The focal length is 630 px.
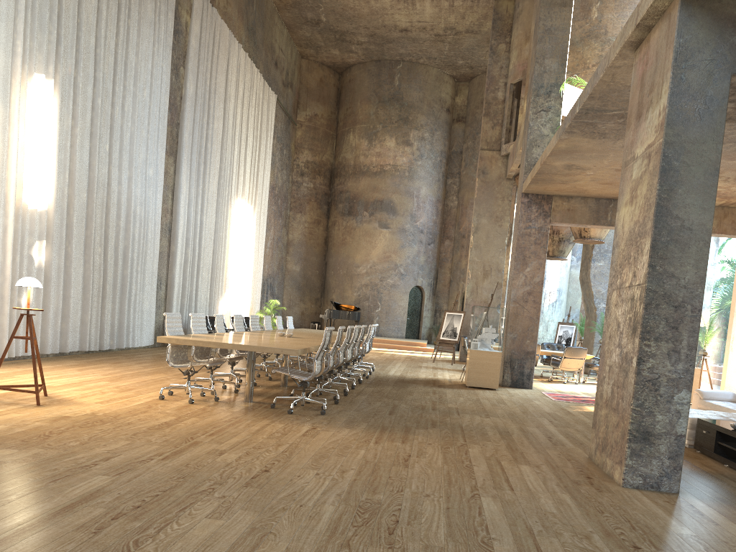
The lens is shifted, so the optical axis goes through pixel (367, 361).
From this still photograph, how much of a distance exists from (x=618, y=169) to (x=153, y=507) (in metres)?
9.20

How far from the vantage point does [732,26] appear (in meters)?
4.78

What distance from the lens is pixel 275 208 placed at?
24429 millimetres

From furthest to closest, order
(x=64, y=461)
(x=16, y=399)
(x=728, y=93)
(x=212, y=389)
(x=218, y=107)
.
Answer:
(x=218, y=107) > (x=212, y=389) > (x=16, y=399) > (x=728, y=93) > (x=64, y=461)

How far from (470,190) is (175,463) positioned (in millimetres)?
24061

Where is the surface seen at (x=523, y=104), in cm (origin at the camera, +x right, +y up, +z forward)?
(419, 692, 1702)

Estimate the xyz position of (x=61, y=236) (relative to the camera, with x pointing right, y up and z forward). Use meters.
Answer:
(-5.14, 2.10, 10.60)

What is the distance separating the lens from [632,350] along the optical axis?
5.13 m

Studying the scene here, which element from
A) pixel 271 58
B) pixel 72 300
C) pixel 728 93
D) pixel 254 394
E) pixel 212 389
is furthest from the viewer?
pixel 271 58

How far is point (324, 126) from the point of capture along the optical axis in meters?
27.1

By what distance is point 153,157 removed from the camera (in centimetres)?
1369

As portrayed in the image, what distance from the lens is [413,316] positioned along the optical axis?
2705 cm

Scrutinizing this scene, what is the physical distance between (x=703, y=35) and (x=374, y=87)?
22930 millimetres

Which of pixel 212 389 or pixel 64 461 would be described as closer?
pixel 64 461

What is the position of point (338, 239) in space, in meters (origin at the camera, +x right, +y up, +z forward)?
(-1.28, 5.22, 27.08)

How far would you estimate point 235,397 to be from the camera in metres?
8.08

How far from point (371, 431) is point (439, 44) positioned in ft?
70.8

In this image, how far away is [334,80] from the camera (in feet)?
89.6

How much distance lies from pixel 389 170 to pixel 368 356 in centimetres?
1090

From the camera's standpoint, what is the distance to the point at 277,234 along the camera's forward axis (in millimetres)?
24999

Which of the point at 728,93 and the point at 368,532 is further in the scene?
the point at 728,93

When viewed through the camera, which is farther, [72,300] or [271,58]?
[271,58]

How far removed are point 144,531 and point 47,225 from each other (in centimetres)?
871
